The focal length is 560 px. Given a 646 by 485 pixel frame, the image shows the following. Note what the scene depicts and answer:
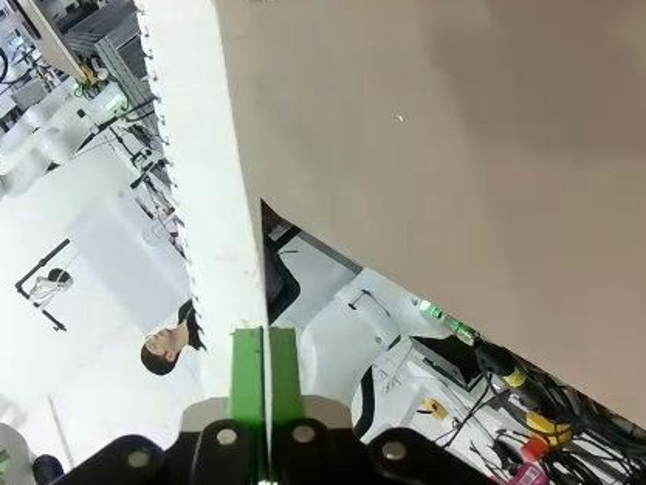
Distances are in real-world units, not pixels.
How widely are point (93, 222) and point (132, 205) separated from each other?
0.195 m

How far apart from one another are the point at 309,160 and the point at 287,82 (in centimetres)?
11.1

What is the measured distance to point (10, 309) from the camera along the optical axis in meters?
2.473

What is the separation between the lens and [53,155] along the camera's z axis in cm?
202.1

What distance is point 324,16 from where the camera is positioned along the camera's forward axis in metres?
0.352

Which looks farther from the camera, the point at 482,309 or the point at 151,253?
the point at 151,253

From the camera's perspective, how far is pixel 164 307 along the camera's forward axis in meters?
2.539

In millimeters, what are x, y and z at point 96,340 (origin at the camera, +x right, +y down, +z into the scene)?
(-1108, 482, 2593)

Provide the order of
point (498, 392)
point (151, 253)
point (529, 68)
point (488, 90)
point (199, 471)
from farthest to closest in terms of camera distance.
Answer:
point (151, 253)
point (498, 392)
point (488, 90)
point (529, 68)
point (199, 471)

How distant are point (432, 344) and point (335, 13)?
0.800 m

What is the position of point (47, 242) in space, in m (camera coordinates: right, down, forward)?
(-1.335, 0.003, 2.513)

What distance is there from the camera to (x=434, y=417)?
4.206 ft

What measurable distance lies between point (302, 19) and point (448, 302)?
308 millimetres

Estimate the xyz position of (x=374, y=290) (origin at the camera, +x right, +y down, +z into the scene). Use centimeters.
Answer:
(7.1, 6.7, 78.2)

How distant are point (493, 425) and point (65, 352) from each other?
223.3 centimetres

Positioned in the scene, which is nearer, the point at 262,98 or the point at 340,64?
the point at 340,64

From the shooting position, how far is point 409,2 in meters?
0.277

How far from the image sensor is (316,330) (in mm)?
779

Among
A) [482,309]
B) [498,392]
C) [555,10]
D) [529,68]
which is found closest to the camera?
[555,10]

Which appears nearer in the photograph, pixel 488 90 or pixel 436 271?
pixel 488 90

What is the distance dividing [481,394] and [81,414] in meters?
2.262

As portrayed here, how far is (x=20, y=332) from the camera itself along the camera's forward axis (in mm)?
2498

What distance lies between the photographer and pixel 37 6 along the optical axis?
1.634 metres
